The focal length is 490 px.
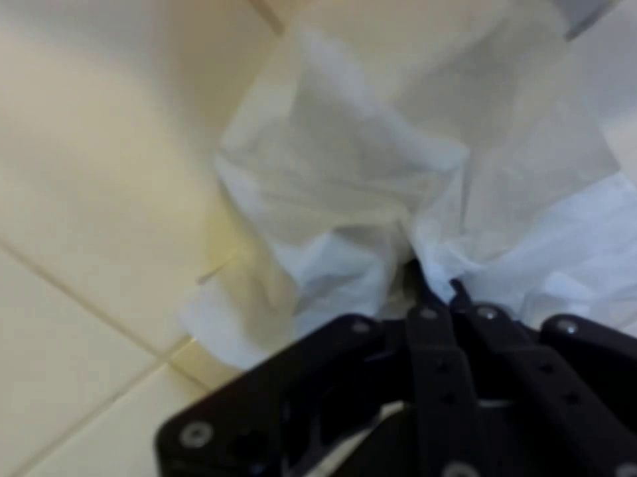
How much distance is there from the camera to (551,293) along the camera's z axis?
5.95 inches

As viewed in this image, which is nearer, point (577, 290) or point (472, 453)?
point (472, 453)

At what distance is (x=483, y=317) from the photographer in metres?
0.124

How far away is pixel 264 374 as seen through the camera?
10.3 cm

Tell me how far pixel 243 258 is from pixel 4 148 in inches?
2.95

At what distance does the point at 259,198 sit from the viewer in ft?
0.482

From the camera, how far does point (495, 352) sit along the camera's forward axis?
0.105 meters

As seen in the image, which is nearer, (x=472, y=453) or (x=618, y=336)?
(x=472, y=453)

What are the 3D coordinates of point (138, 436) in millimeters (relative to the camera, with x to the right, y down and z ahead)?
(-73, 81, 202)

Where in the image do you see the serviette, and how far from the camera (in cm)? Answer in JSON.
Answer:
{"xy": [355, 159], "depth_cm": 14.0}

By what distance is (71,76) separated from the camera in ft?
0.449

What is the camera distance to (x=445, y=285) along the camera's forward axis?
143mm

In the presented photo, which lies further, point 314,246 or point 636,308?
point 636,308

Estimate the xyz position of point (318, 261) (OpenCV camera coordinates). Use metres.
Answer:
(0.000, 0.007, 0.146)

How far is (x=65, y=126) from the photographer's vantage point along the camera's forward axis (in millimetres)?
143

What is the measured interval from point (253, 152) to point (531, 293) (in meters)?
0.096

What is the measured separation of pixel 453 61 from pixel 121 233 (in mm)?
114

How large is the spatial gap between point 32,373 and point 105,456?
0.049m
